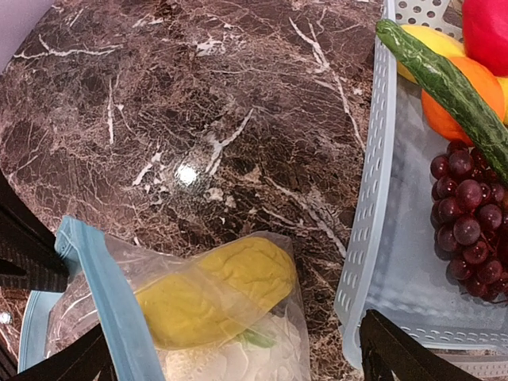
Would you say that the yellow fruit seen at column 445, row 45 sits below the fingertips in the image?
no
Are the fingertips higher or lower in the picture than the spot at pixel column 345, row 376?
higher
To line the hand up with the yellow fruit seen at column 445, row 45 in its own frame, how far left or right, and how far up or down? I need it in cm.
right 16.6, then up 12.7
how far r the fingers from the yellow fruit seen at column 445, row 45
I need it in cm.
25.0
